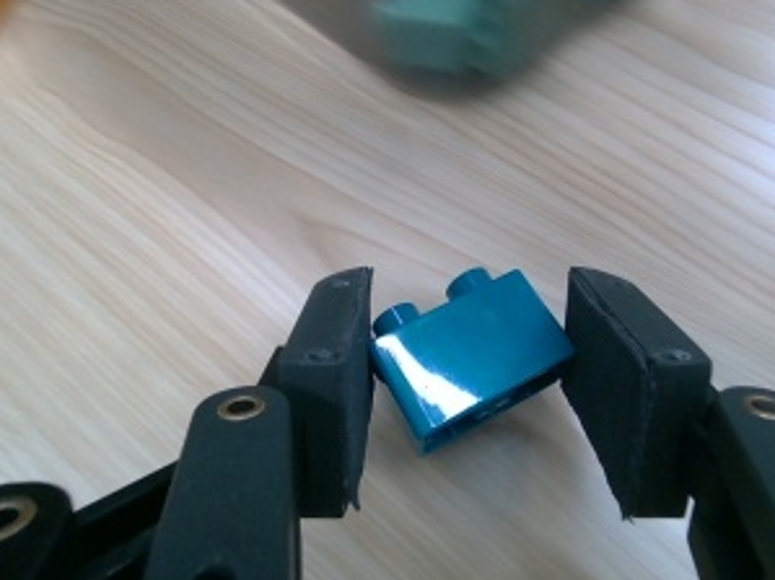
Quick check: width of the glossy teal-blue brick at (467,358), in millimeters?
20mm
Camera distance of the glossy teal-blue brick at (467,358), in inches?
3.5in
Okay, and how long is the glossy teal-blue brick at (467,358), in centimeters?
2.8cm
